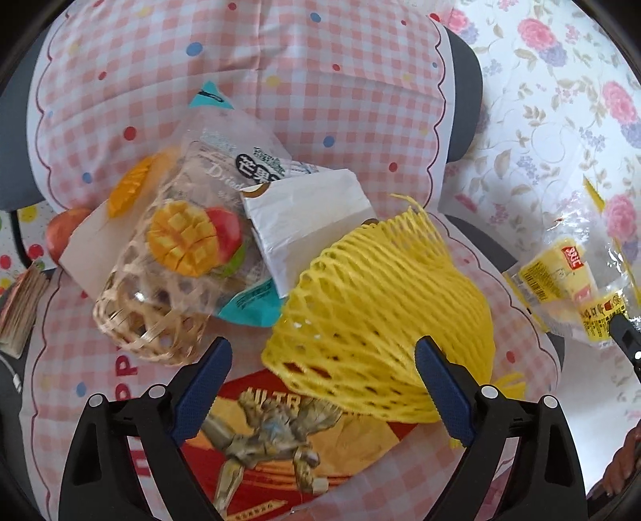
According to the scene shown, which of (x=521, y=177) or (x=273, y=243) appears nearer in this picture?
(x=273, y=243)

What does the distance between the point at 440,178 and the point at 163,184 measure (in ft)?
1.291

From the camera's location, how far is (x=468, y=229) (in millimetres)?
368

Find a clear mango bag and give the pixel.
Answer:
[208, 209]

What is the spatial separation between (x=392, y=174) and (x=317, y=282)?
0.895ft

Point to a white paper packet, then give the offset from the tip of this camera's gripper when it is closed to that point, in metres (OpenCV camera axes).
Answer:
(305, 215), offset (-0.011, -0.072, 0.027)

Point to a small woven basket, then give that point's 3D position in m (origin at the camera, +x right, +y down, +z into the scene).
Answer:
(140, 321), at (-0.083, 0.022, 0.089)

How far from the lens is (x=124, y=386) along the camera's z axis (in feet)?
0.377

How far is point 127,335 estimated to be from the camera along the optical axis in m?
0.087

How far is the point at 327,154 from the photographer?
0.897 ft

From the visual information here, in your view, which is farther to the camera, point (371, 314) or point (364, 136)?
point (364, 136)

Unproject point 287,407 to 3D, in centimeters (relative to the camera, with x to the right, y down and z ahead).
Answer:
(-2.0, 7.6, 12.4)

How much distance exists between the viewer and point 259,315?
143 millimetres

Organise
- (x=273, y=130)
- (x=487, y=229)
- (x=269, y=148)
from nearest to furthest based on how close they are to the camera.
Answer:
1. (x=269, y=148)
2. (x=273, y=130)
3. (x=487, y=229)

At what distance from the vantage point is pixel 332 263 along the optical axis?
0.138 metres

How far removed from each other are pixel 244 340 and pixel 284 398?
5.4cm

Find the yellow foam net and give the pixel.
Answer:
[379, 321]

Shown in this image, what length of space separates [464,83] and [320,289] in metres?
0.422

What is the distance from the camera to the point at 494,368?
18.5 centimetres

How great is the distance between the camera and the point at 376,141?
11.38 inches

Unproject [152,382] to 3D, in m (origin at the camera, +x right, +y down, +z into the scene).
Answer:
(-0.112, 0.072, 0.123)
